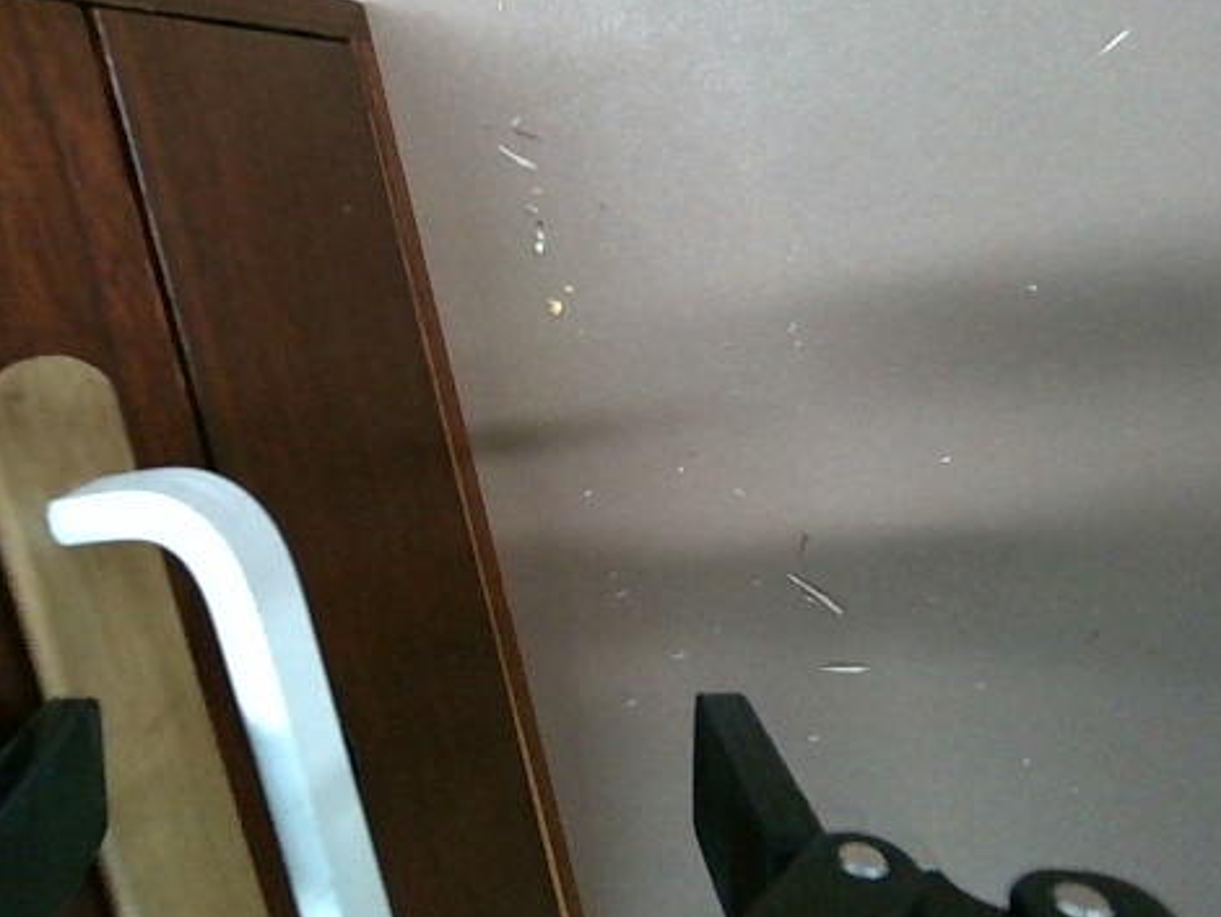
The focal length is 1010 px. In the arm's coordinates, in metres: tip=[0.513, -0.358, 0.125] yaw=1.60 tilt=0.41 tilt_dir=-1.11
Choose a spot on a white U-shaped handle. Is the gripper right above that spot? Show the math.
White U-shaped handle: at (248, 681)
Where the gripper would land: (399, 734)
Offset right in the picture ~ -0.012 m
Offset up in the picture ~ 0.020 m
Picture right, in the arm's axes = (cos(yaw), sin(yaw)) = (cos(1.60), sin(1.60)) = (-0.029, 1.000)
Picture up, in the arm's axes = (-sin(yaw), cos(yaw)) = (-1.000, -0.029)
Move = offset right * picture right + offset up * picture up = -0.012 * (-0.029, 1.000) + 0.020 * (-1.000, -0.029) = (-0.020, -0.013) m
New position = tip + move = (0.513, -0.358) + (-0.020, -0.013) = (0.493, -0.371) m
Distance to move = sqrt((-0.020)**2 + (-0.013)**2) = 0.024 m
Lined up (within 0.02 m)? 0.024 >= 0.02, so no
